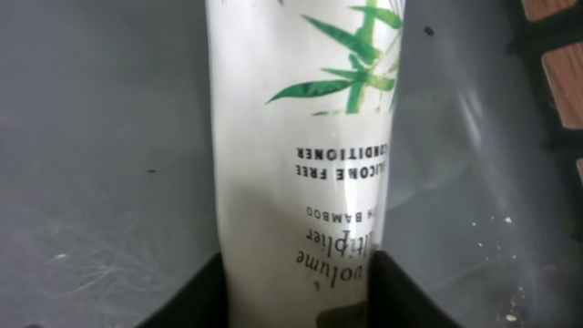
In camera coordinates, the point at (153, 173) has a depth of 0.098 m.
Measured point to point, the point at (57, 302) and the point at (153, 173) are 0.051 m apart.
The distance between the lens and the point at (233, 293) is 0.078 m.
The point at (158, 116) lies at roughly 0.097 m from the camera.
